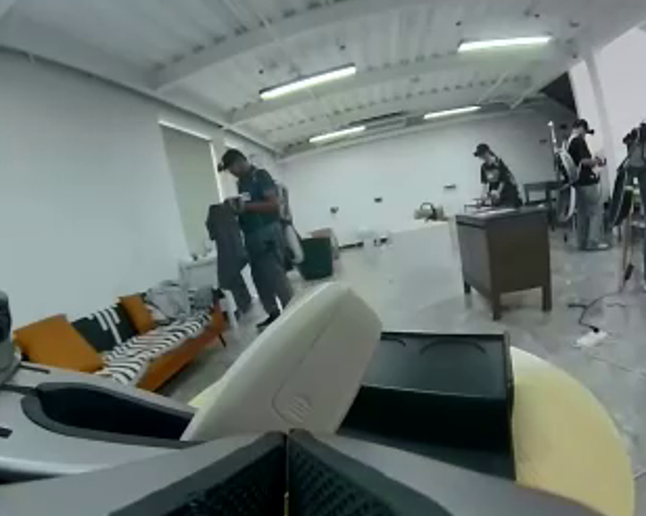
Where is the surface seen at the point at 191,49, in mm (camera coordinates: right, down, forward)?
(-1281, -2150, 2732)

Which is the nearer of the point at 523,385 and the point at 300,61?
the point at 523,385

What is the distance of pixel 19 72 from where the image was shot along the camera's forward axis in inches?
61.36

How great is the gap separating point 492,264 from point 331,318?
236.4 cm

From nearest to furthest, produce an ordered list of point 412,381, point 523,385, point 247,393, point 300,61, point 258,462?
point 258,462
point 247,393
point 412,381
point 523,385
point 300,61

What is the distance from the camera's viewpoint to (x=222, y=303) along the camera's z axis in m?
2.802

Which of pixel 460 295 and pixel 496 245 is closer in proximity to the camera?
pixel 496 245

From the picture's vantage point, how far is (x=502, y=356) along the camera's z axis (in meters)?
0.359

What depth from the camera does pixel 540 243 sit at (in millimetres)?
2079

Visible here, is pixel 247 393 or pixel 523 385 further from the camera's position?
pixel 523 385

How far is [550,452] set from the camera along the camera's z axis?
10.84 inches

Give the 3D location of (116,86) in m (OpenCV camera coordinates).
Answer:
(-2.023, -1.763, 2.576)

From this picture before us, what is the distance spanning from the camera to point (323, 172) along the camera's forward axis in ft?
17.876

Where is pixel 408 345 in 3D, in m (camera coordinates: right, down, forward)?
(0.123, 0.124, 0.437)

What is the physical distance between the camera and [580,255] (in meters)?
3.166

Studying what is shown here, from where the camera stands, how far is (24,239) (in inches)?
62.15

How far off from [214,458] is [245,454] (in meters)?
0.010

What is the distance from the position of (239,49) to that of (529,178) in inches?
205.39

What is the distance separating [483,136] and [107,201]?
5797 mm

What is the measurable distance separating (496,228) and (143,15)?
3.191 meters

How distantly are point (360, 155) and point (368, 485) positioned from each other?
222.21 inches

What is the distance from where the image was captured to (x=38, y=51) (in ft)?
5.226

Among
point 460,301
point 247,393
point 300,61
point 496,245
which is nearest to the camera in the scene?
point 247,393
